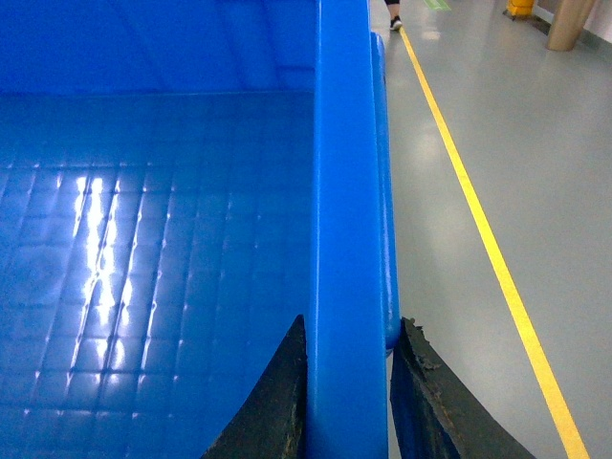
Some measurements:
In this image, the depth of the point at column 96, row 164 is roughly 11 in.
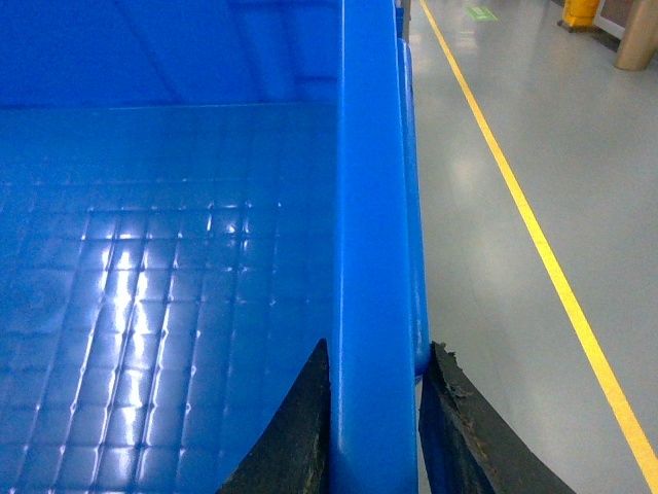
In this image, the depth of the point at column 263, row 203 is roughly 11 in.
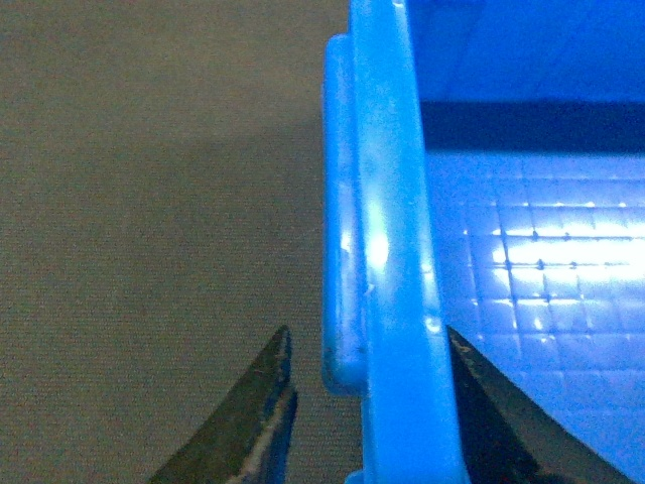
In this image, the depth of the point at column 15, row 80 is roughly 12 in.
